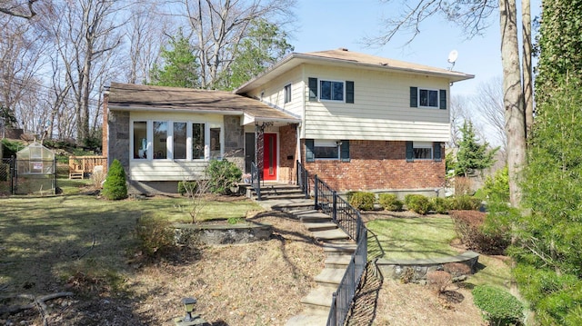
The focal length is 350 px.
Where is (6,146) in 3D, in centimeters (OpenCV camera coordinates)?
(-1697, -98, 2112)

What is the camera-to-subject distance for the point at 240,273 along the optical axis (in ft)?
22.6

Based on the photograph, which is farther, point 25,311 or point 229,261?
point 229,261

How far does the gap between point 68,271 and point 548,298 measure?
7.59 metres

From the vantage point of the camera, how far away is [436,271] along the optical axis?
24.2 feet

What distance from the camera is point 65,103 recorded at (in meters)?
37.8

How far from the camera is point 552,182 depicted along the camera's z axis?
212 inches

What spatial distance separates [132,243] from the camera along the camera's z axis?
289 inches

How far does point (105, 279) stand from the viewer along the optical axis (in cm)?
609

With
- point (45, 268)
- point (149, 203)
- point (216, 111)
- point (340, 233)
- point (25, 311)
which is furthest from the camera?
point (216, 111)

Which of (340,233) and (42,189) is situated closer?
(340,233)

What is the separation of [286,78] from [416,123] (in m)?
5.83

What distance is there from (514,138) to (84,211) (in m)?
10.8

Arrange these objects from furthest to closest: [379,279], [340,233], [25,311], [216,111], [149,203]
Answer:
1. [216,111]
2. [149,203]
3. [340,233]
4. [379,279]
5. [25,311]

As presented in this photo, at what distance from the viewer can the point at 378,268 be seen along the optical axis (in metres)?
7.61

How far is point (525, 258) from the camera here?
6152 mm

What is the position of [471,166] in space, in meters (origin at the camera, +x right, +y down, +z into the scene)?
(10.02, 0.20, 19.64)

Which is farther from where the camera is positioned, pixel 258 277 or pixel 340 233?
pixel 340 233

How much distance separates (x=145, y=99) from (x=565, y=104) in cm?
1298

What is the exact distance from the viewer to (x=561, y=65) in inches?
268

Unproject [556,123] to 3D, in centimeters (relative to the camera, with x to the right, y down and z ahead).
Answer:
(424, -64, 564)

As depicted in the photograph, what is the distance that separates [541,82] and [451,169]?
47.2 feet

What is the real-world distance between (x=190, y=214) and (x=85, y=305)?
153 inches
